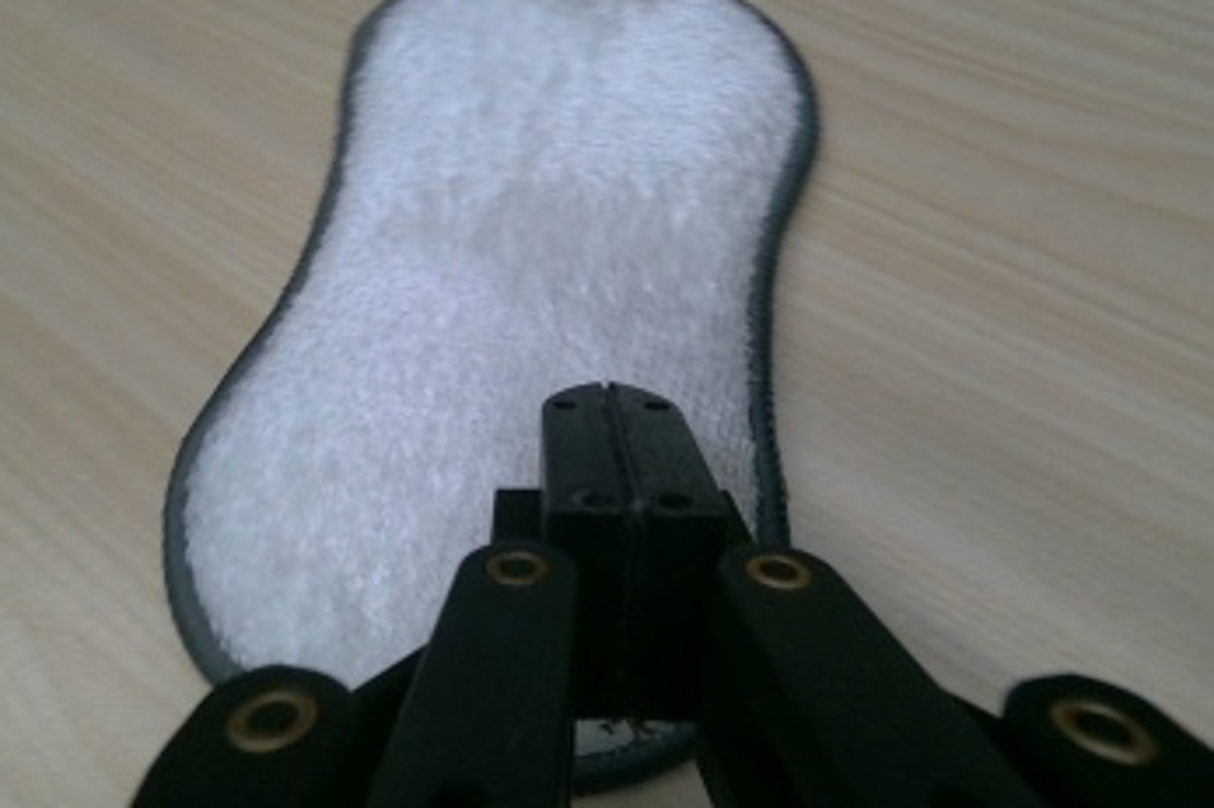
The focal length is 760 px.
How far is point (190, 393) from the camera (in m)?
0.147
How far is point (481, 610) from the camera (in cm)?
6.4
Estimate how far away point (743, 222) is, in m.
0.153
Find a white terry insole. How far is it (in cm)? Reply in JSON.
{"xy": [575, 138], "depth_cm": 16.8}
